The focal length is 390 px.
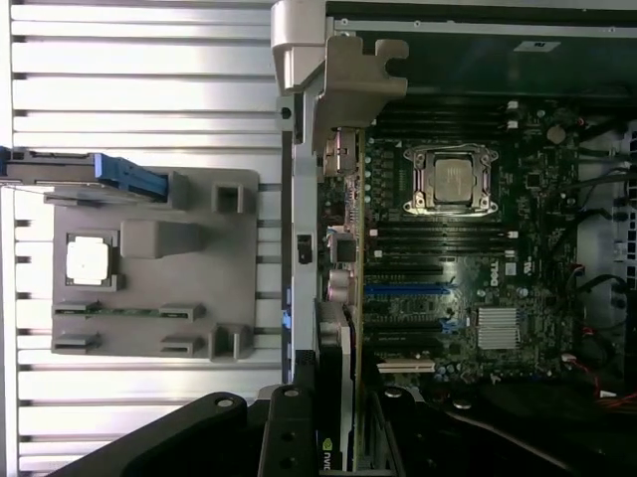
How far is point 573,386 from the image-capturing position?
1.341ft

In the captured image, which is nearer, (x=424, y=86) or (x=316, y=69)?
(x=316, y=69)

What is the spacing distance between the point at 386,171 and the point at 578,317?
0.876 ft

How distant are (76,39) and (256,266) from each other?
320mm

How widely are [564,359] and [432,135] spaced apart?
0.932ft

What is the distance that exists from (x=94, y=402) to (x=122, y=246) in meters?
0.254

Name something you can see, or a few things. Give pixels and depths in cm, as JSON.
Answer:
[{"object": "gpu", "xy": [335, 393], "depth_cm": 12.8}]

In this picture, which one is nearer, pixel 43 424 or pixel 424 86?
pixel 424 86

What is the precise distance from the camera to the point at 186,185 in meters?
0.423

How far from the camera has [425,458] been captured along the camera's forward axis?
3.01 inches

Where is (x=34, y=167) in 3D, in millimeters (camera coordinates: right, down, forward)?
(-200, -54, 274)

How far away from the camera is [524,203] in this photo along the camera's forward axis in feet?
1.384

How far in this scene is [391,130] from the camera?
16.24 inches

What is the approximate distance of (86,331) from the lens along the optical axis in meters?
0.424

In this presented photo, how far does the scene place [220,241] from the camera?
1.401ft

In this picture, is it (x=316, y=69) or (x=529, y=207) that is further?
(x=529, y=207)

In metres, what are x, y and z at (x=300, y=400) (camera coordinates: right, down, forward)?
(-0.005, 0.041, 0.102)

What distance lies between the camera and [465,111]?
41.4cm
